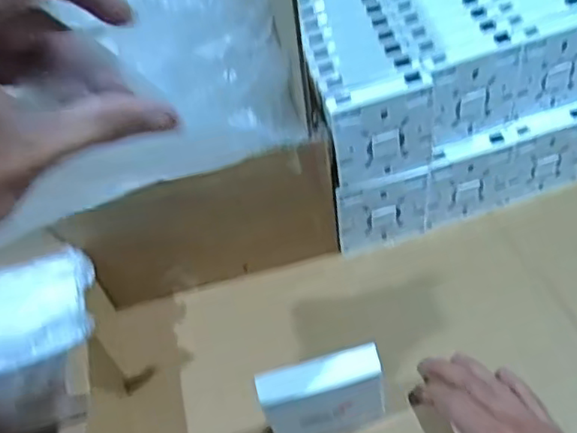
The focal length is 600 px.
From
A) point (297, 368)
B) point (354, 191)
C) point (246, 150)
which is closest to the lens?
point (297, 368)

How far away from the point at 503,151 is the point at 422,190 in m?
0.083

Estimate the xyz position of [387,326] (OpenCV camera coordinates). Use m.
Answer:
(0.091, 0.099, 0.528)

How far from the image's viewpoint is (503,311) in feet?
1.697

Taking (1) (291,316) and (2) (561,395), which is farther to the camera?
(1) (291,316)

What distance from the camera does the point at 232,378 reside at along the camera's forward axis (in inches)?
19.89

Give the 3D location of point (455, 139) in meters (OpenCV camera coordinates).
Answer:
(0.153, -0.070, 0.529)

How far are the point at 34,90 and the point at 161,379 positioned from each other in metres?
0.319

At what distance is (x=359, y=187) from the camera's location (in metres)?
0.518

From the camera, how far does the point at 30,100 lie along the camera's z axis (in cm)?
25.4

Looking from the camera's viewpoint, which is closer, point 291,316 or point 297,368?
point 297,368

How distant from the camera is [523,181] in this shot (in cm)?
57.5

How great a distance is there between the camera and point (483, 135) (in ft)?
1.759

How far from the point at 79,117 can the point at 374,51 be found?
0.311 m

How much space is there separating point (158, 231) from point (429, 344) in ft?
0.816

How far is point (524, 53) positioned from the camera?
0.490m

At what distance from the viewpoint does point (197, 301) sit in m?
0.564

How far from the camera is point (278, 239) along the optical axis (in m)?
0.558

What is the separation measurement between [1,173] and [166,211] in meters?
0.248

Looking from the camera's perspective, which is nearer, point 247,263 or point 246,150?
point 246,150

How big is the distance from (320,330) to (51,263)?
0.225m

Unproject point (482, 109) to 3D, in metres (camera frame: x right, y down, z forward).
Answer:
(0.174, -0.095, 0.520)

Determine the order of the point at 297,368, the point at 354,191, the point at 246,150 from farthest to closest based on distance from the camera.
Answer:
1. the point at 354,191
2. the point at 246,150
3. the point at 297,368
